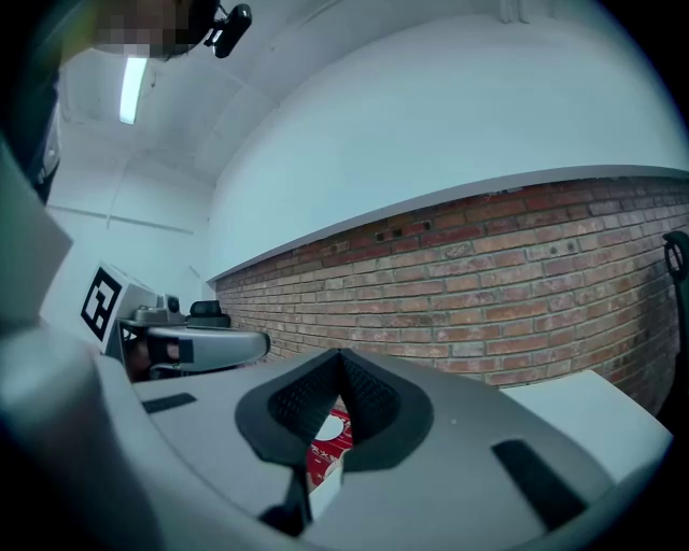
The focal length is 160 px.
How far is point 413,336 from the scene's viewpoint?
0.56 meters

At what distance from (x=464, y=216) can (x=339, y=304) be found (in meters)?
0.63

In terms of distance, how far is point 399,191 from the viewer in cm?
48.8

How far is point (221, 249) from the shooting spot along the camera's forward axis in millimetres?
1424

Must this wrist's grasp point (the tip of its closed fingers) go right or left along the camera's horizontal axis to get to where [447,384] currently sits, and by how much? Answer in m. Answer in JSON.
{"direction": "right", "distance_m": 0.054}

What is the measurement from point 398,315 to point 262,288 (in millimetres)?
994

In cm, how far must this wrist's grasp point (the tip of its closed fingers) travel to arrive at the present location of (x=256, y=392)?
6.0

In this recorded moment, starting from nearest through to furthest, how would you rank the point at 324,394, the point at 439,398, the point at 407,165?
1. the point at 439,398
2. the point at 324,394
3. the point at 407,165

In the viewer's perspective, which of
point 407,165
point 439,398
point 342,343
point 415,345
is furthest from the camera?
point 342,343

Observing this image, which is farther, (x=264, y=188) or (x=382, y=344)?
(x=264, y=188)

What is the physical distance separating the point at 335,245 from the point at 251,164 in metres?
1.28

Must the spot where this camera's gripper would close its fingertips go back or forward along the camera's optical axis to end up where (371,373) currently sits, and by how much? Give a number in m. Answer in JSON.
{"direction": "back", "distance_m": 0.032}

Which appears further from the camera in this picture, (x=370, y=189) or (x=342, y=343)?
(x=342, y=343)

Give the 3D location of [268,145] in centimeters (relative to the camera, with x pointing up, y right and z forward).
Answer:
(105.5, -63.7, 107.7)

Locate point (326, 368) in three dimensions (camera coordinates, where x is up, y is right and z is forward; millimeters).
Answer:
(-59, -11, 91)

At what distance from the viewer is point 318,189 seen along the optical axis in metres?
0.69

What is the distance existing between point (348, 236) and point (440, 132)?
56.0 cm

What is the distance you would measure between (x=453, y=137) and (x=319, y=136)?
0.68 m

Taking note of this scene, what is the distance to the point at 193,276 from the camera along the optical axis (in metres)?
1.69

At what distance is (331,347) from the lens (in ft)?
2.48

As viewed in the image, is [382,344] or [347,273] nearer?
[382,344]

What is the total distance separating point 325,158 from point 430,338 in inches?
35.35

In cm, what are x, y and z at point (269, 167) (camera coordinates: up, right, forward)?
(76.2, -54.6, 99.6)

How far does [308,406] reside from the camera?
2.89 inches

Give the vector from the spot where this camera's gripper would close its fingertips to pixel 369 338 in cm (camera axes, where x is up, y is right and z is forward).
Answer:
(-22.5, 11.0, 54.7)

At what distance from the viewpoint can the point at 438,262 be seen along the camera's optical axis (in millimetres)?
536

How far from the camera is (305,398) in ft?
0.24
